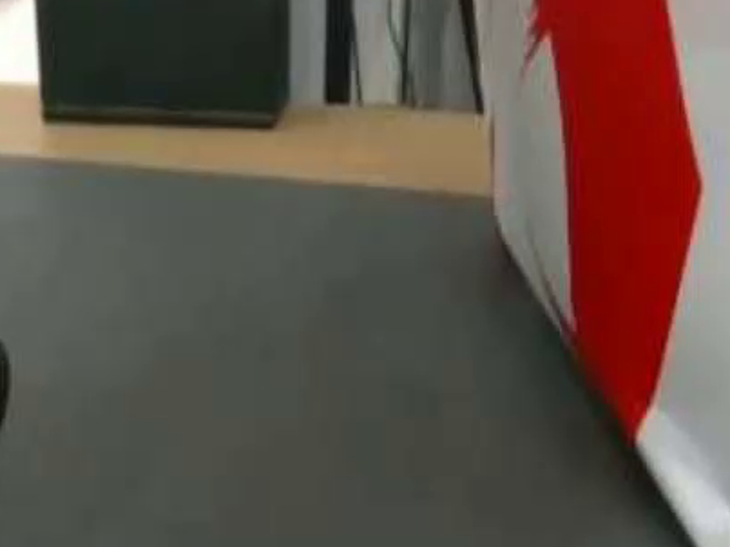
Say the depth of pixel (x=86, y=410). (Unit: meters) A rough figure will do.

The camera is 0.33 m from pixel (x=86, y=410).

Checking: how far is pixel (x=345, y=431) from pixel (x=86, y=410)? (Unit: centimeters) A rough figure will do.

~10 cm

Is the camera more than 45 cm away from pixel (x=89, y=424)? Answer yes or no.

No.

